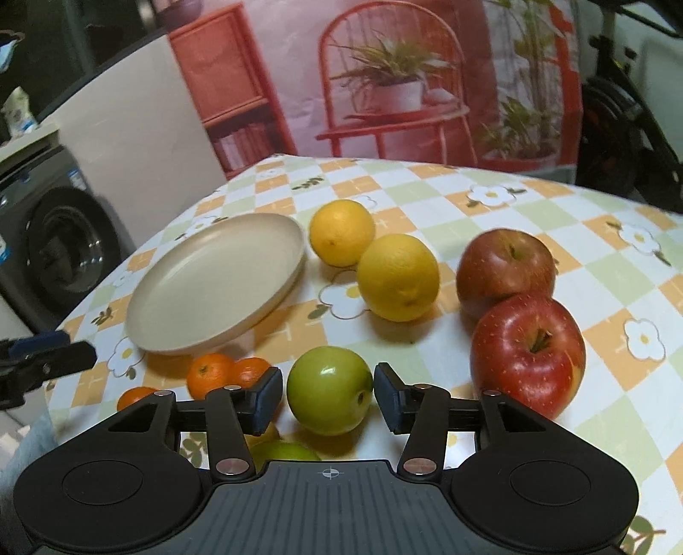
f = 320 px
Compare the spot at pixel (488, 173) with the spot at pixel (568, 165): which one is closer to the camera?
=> spot at pixel (488, 173)
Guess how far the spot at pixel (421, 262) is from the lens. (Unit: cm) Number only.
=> 18.8
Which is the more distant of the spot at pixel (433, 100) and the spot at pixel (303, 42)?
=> spot at pixel (433, 100)
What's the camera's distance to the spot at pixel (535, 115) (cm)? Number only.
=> 74.7
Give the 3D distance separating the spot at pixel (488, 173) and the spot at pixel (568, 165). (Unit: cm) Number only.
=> 93.4
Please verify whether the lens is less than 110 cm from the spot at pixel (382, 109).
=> Yes.
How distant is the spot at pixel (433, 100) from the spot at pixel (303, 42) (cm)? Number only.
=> 38.9
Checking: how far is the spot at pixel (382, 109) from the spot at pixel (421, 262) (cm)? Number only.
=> 75.0
